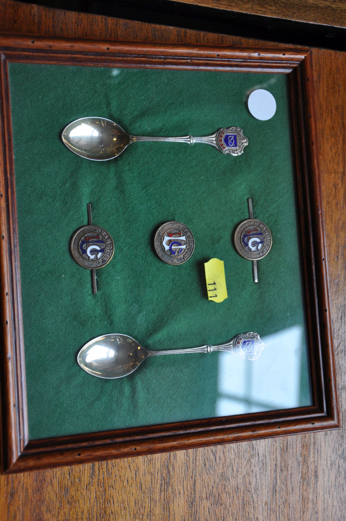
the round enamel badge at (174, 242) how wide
I'd put it at 24 millimetres.
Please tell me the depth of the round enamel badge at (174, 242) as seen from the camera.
The depth is 355 millimetres.
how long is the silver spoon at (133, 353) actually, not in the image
111 millimetres end to end.
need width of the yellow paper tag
I'd put it at 12 millimetres.
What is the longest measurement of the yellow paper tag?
27 millimetres.
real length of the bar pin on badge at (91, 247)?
Approximately 53 millimetres.
